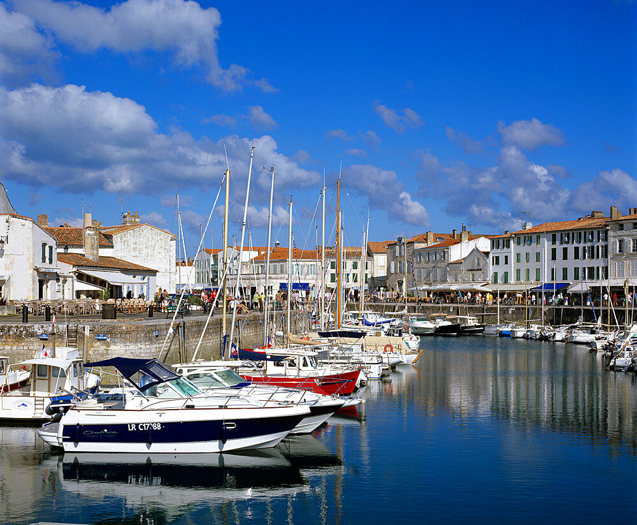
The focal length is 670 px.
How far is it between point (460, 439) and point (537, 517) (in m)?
7.96

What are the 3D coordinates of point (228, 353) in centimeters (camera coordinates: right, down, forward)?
(-453, 456, 3369)

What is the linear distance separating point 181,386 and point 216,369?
4.59 m

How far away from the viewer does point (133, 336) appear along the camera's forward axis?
112 feet

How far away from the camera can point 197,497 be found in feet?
60.3

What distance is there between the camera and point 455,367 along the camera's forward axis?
46.1 m

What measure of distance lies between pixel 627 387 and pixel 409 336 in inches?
714

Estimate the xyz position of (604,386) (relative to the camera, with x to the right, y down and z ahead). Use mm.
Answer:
(16391, 7093, 38375)

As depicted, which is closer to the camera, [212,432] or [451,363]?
[212,432]

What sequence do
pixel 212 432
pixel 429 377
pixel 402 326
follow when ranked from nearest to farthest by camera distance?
pixel 212 432, pixel 429 377, pixel 402 326

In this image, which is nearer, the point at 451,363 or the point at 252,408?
the point at 252,408

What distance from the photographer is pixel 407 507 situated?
685 inches

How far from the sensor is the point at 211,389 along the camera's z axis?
23.2 m

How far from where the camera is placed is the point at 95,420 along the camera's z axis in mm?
21219

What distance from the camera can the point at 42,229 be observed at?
47.2m

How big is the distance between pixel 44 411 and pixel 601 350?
48.2 meters

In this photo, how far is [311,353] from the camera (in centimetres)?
3259

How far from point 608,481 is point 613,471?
1.22 metres

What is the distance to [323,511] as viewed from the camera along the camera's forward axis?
1731cm

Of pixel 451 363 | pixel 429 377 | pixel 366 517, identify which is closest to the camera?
pixel 366 517

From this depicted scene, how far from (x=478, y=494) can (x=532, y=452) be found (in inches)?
212

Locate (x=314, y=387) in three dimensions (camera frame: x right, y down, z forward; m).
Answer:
(-0.18, 5.56, 29.77)
